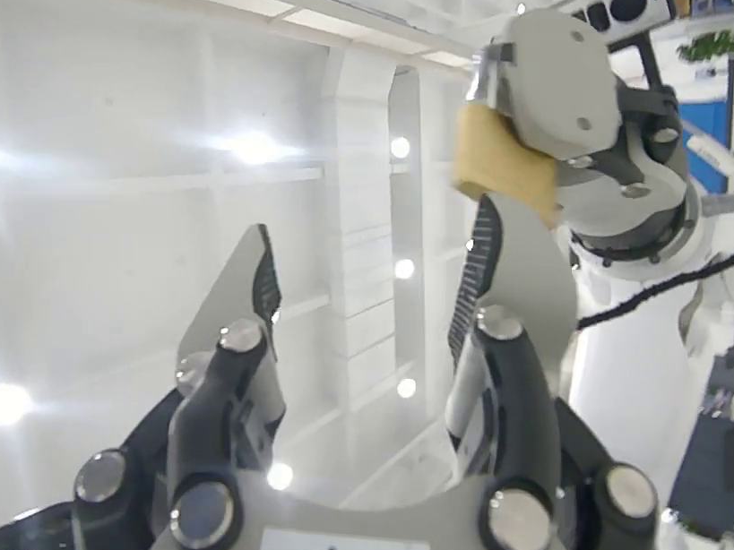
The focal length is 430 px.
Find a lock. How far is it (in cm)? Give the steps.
Pixel: (500, 163)
Opposite edges: (455, 142), (555, 180)
Apparent size = √((555 − 455)² + (180 − 142)²) = 107 px
Real size ≈ 4.0 cm
Depth = focal length × real size / apparent size = 430 × 4.0 / 107 = 16.1 cm
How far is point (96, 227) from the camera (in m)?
3.98
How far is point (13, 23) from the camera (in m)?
3.33
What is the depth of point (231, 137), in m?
4.62
